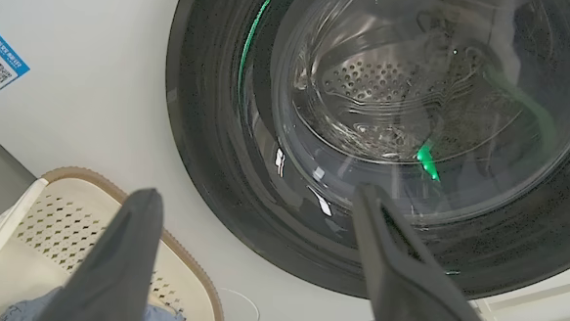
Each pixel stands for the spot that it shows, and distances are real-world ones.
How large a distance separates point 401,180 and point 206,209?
228 millimetres

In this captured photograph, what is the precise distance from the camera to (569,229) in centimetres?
50.1

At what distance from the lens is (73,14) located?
0.428 metres

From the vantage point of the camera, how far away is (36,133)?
52.1 cm

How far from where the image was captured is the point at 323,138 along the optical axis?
1.774ft

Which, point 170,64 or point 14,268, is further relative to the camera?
point 14,268

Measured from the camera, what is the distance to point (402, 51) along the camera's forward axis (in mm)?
485

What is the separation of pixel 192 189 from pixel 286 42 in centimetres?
21.3

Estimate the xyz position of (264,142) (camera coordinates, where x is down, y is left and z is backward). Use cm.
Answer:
(-1.7, 2.1, -48.5)

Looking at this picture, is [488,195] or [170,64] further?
[488,195]

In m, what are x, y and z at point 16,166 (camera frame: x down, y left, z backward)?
(0.009, 0.324, -0.575)

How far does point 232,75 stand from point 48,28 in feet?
0.595

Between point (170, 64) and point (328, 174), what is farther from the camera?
point (328, 174)

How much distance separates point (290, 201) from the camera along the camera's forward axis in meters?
0.517

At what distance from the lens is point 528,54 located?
1.507 ft

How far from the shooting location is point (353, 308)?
0.673m

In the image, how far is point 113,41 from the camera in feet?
1.448

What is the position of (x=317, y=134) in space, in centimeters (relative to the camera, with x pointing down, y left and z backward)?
(-2.8, -3.4, -53.6)

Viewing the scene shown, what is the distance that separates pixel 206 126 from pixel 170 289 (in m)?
0.247

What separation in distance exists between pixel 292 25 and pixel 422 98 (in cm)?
17.5

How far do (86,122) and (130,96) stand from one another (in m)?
0.065
